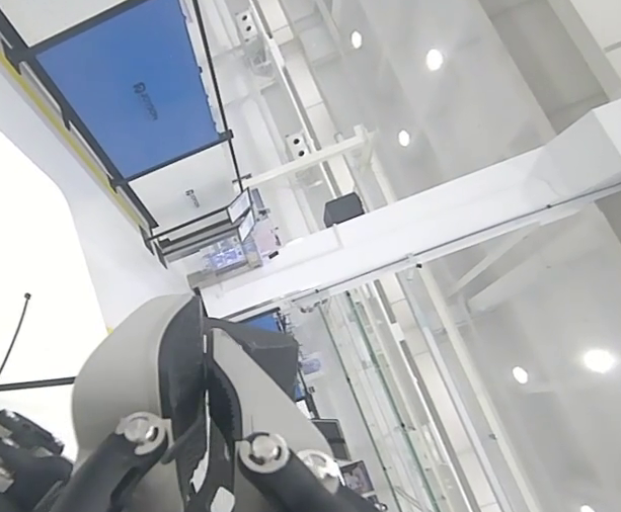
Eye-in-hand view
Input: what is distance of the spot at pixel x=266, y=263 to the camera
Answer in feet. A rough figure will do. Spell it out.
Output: eleven feet
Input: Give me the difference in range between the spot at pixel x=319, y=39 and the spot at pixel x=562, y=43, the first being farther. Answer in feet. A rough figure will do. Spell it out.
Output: seven feet
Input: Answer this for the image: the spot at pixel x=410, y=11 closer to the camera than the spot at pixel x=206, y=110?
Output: nope
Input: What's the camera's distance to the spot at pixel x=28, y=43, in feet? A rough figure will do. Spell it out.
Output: seven feet
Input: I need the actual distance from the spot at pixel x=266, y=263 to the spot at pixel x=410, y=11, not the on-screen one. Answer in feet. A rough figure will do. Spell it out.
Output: seven feet
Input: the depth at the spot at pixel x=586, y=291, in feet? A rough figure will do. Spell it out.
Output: eleven feet
